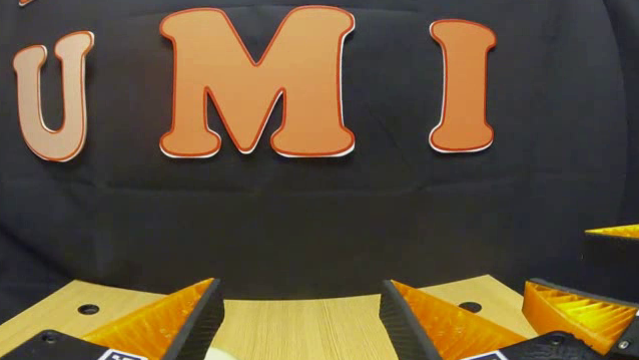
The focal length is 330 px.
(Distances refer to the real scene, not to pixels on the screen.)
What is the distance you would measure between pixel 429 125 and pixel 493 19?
333mm

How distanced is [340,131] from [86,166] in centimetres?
59.6

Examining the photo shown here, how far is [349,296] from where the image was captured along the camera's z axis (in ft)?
2.485

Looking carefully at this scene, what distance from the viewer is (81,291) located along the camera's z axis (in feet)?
2.153

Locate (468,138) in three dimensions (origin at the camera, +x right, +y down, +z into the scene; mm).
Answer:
(328, -95, 646)

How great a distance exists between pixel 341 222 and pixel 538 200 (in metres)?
0.540

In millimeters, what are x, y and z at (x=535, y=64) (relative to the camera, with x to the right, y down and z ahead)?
(532, -297, 603)

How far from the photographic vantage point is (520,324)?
0.554m

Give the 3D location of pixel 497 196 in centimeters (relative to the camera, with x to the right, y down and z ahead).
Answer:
(43.7, 5.5, 70.4)

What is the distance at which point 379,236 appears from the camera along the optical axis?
0.709 m

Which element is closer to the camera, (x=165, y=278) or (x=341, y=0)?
(x=341, y=0)

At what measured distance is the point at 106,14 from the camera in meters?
0.509

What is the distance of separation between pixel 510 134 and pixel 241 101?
61.0cm

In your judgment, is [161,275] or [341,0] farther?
[161,275]

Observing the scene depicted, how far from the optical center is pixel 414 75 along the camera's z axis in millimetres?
595

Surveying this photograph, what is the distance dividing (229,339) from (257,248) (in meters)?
0.244

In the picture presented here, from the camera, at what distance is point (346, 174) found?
0.657 meters

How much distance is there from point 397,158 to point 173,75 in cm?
49.6

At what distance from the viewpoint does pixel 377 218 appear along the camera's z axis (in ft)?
2.277

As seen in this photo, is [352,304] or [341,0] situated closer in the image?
[341,0]

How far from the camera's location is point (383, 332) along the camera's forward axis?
1.988ft
